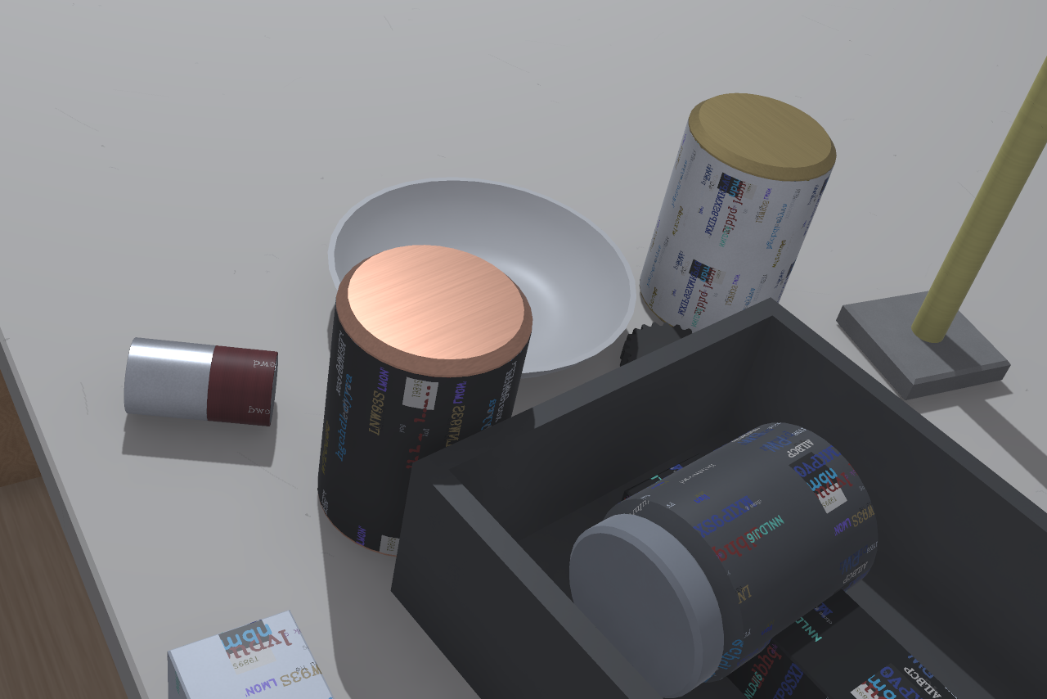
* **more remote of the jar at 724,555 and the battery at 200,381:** battery
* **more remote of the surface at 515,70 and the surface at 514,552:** surface at 515,70
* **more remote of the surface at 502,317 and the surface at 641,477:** surface at 641,477
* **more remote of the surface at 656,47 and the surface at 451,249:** surface at 656,47
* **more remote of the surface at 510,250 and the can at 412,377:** surface at 510,250
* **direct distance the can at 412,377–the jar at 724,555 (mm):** 127
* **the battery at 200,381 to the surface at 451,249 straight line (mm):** 126
